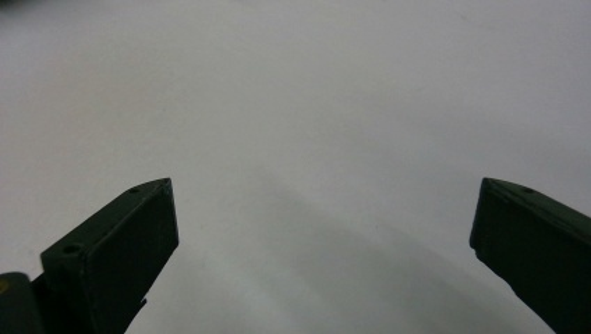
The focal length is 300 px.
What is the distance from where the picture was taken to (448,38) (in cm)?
19.7

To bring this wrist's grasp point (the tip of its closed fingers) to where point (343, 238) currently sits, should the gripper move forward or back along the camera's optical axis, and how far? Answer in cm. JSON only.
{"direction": "forward", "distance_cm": 2.1}

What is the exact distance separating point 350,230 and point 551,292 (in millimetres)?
75

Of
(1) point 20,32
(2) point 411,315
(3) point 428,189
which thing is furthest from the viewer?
(1) point 20,32

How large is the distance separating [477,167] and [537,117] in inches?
1.84

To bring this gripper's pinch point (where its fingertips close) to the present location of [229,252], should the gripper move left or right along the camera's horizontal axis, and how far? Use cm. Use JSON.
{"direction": "left", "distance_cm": 3.9}

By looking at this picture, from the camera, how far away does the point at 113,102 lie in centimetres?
20.6

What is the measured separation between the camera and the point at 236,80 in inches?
7.92

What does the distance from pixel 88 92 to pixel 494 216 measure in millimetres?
252

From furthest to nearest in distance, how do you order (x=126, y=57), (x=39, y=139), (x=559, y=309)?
(x=126, y=57) → (x=39, y=139) → (x=559, y=309)

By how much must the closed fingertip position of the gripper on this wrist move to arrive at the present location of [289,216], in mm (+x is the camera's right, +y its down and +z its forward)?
(-12, 17, 31)

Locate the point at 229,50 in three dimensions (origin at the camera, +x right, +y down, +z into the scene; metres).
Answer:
(-0.048, -0.085, 0.220)

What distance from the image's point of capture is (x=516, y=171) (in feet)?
0.458

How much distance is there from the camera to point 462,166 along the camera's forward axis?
0.145 metres

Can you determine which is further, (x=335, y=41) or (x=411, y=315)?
(x=335, y=41)

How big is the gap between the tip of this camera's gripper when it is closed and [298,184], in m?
0.040

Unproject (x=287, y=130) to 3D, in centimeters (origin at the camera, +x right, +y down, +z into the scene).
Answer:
(-0.4, -2.1, 17.2)

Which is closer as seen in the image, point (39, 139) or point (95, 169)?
point (95, 169)

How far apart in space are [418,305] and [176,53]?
8.85 inches

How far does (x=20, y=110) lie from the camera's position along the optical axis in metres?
0.215

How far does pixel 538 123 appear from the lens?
6.00 inches

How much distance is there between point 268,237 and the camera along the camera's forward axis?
0.139 metres

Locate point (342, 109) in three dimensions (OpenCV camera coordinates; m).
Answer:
(0.027, -0.033, 0.175)

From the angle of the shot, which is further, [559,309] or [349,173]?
[349,173]

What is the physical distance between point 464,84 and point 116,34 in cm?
27.0

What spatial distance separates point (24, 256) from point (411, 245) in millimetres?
186

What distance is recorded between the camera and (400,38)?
20.2 centimetres
